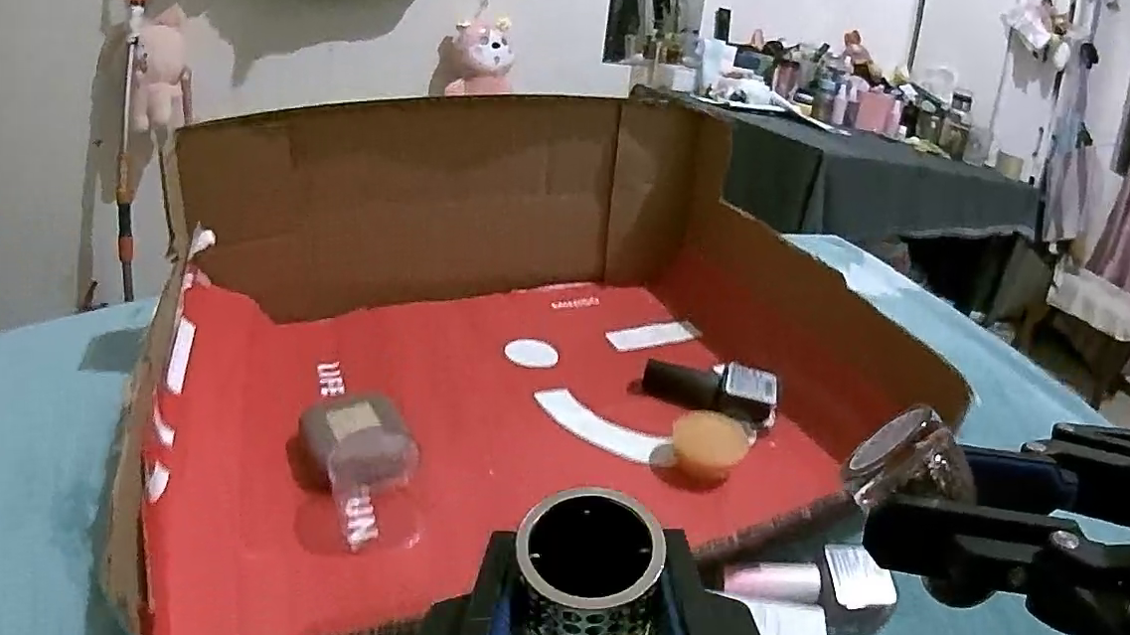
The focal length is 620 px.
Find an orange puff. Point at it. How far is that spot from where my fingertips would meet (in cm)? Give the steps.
Where the fingertips would meet: at (583, 554), depth: about 13.1 cm
Orange puff: at (710, 445), depth: about 28.6 cm
Ahead = object depth - fingertip depth = 28.6 - 13.1 = 15.5 cm
Right of the fingertips: about 5.9 cm
Down from the fingertips: about -1.1 cm
Distance = sqrt(ahead^2 + right^2 + down^2) = sqrt(15.5^2 + 5.9^2 + (-1.1)^2) = 16.6 cm
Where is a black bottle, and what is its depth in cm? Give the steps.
Location: (710, 383)
Edge pixels: (647, 363), (777, 407)
Size in pixels = sqrt((777 - 647)^2 + (407 - 363)^2) = 137 px
Actual size: about 7.6 cm
Depth = focal length * actual size / size in pixels = 620 * 7.6 / 137 = 34.4 cm
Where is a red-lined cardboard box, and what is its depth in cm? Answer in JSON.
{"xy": [411, 227], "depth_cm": 36.8}
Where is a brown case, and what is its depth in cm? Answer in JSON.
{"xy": [357, 440], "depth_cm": 25.4}
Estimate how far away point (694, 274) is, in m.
0.451
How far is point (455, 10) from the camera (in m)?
1.178
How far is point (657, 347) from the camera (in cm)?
39.5
